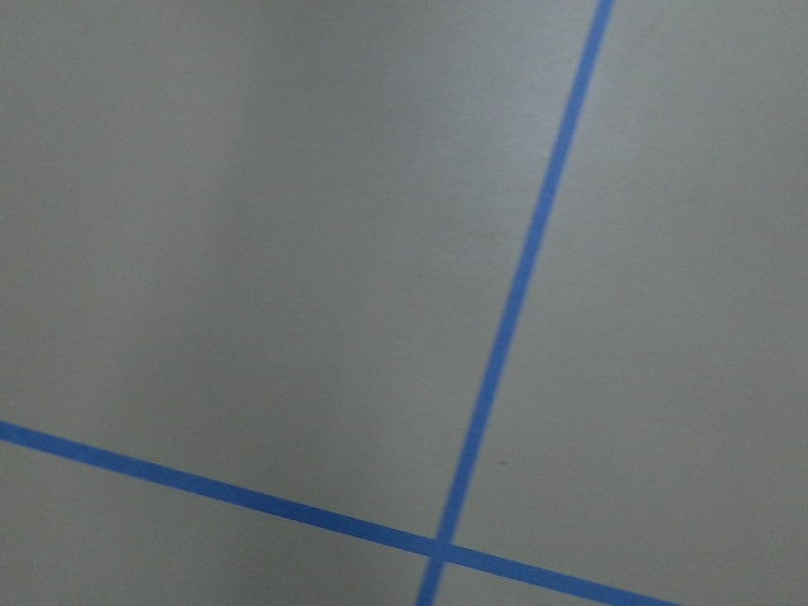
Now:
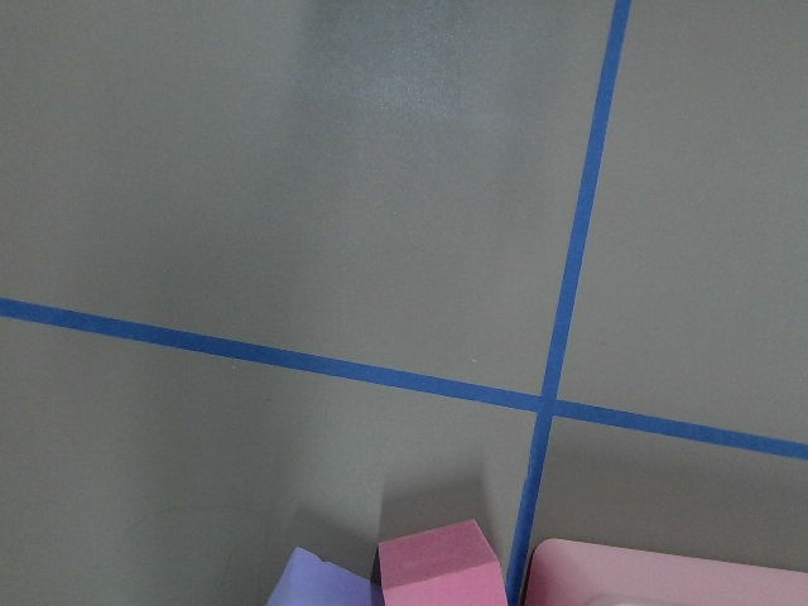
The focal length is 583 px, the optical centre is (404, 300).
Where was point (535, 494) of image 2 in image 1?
out of view
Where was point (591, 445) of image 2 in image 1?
out of view
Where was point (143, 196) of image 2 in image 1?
[588, 458]
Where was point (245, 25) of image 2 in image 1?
[686, 308]
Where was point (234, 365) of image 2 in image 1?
out of view
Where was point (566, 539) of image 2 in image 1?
out of view
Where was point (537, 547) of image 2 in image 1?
out of view
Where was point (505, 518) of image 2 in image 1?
out of view
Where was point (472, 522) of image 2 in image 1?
out of view
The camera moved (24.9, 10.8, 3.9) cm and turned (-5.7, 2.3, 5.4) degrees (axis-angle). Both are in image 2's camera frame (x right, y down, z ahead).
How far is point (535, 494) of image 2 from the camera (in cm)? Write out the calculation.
In image 1: out of view, so can't triangulate
Depth by eye ≈ 34.4 cm
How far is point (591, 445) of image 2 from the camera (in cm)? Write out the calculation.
In image 1: out of view, so can't triangulate
Depth by eye ≈ 34.7 cm
